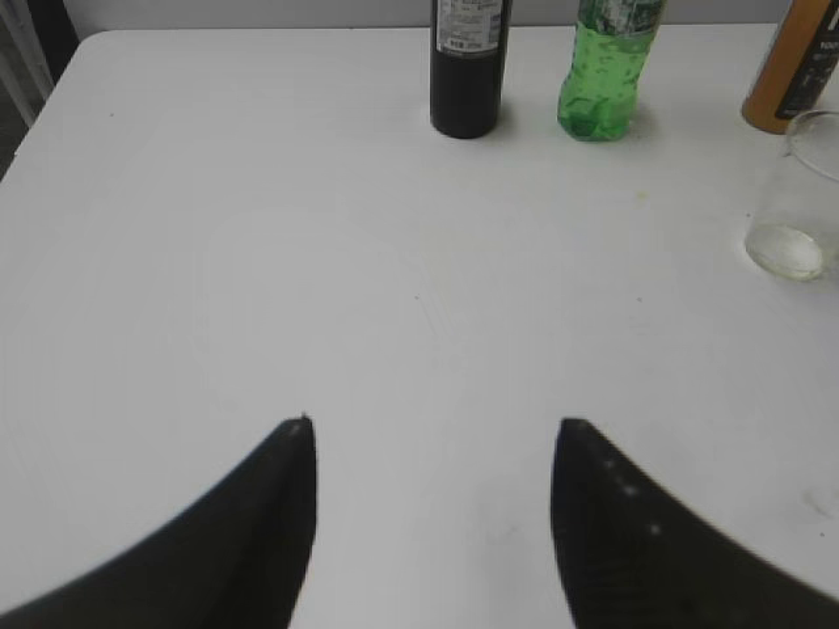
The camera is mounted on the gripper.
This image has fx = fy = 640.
Prompt: If this photo were printed on clear film and viewed from the back, would the green bottle at (616, 29) be on the right or left of the wine bottle at (469, 29)?
Response: left

Prompt: Suppose the wine bottle at (469, 29) is moved to where the green bottle at (616, 29) now sits. Which way does it go in the image, right or left?
Response: right

